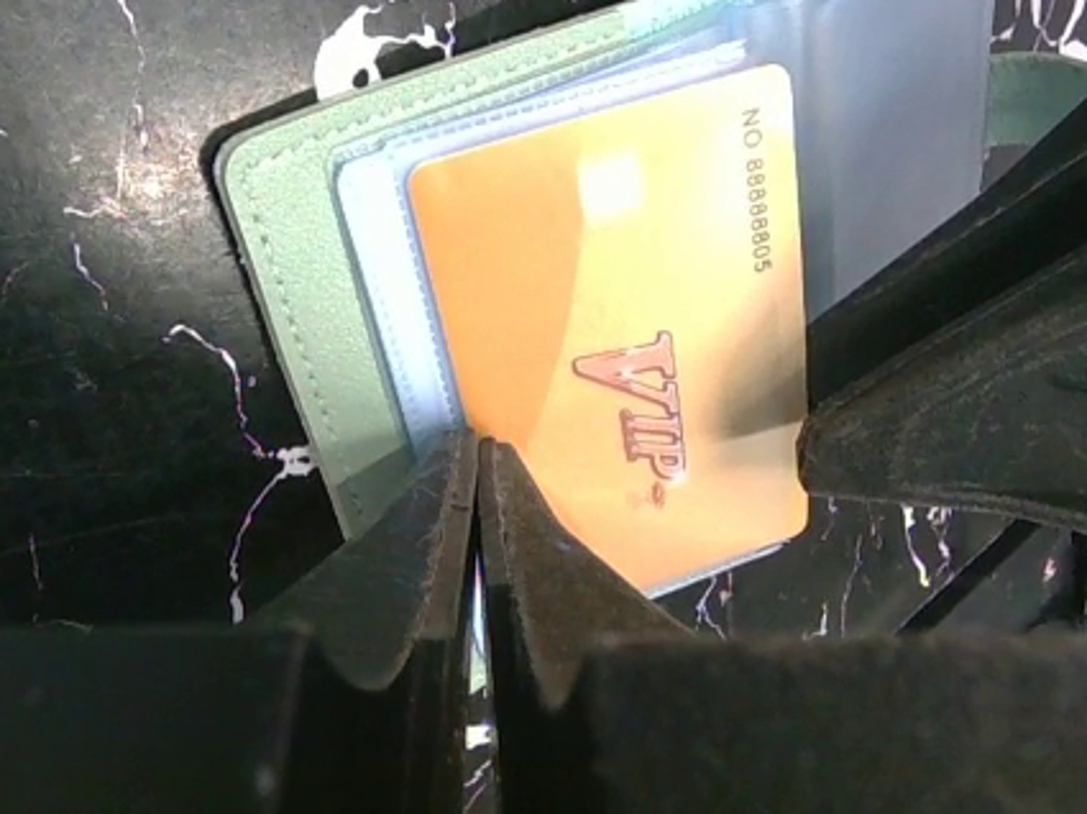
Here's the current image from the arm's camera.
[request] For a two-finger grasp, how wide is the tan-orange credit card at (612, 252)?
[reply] 0.053 meters
